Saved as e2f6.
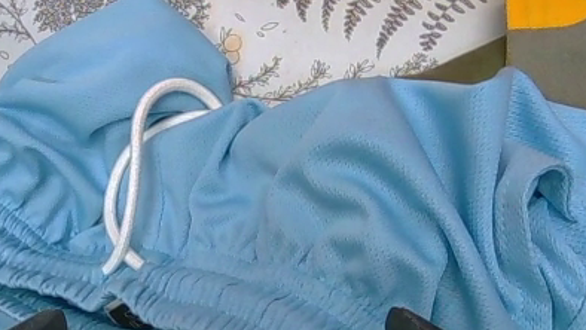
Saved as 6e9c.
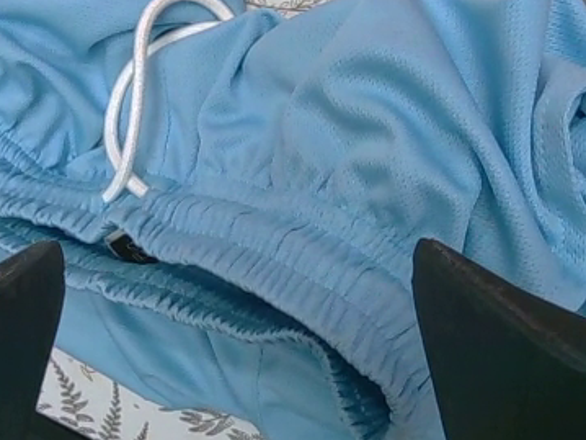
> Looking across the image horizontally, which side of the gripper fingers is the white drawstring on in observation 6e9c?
left
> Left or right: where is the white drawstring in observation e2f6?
left
